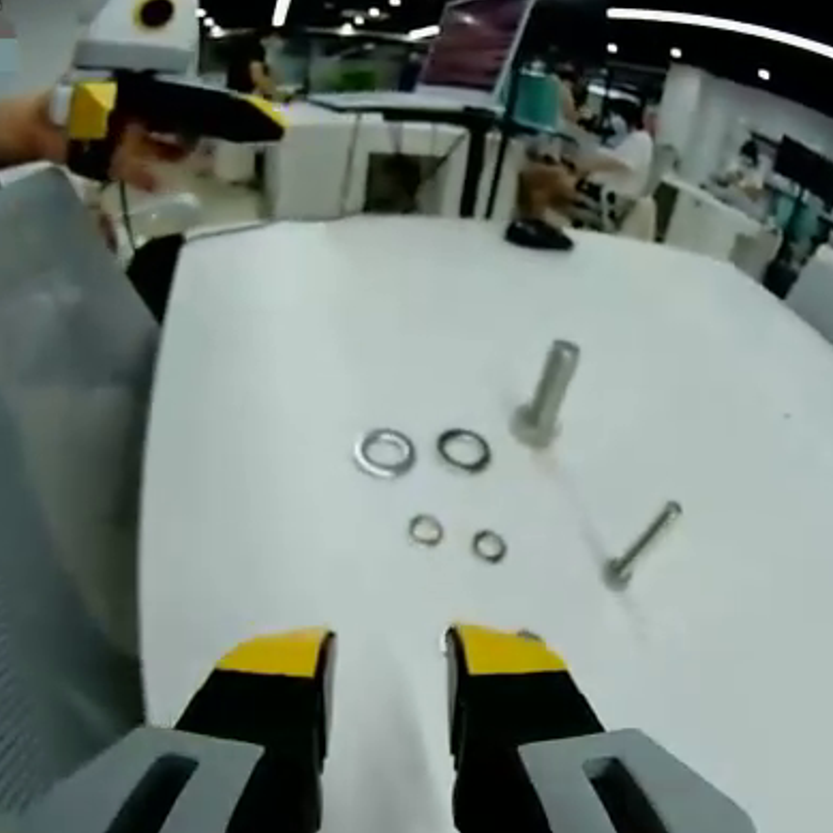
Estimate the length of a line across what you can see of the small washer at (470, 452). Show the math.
Real size ~ 3.4 cm
Opposite edges: (439, 437), (489, 461)
Size in pixels = sqrt((489 - 439)**2 + (461 - 437)**2) = 55 px
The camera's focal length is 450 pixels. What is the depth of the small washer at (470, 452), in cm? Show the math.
Depth = focal length * real size / size in pixels = 450 * 3.4 / 55 = 27.8 cm
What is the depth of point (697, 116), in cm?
292.9
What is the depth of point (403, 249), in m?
0.492
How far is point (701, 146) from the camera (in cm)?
304.9
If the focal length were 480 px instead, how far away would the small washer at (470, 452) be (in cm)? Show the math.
Depth = focal length * real size / size in pixels = 480 * 3.4 / 55 = 29.7 cm
